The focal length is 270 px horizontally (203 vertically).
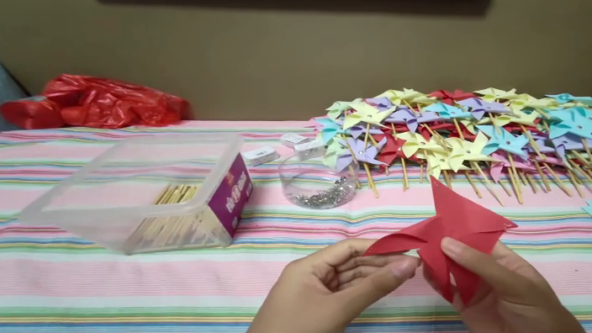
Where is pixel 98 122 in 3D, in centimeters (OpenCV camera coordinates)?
(-43.4, -12.6, 81.6)

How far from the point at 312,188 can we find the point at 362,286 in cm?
31.3

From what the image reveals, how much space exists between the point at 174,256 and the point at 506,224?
385 millimetres

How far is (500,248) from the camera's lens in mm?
183

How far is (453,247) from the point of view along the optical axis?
0.16m

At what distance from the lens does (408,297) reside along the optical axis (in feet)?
0.82

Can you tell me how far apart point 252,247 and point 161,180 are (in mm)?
248

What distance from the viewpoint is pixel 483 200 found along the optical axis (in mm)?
359

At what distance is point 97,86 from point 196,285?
713 mm

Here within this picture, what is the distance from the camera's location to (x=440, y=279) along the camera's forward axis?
153mm

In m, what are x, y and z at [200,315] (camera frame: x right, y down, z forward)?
(-0.094, 0.201, 0.292)

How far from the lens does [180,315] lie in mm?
297

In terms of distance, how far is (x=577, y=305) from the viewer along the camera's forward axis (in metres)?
0.19

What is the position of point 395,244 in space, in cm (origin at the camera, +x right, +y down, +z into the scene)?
(6.6, 7.0, 16.7)

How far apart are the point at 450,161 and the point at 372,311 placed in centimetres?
32.5

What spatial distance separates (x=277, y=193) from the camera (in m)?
0.46

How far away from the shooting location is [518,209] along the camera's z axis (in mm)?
331
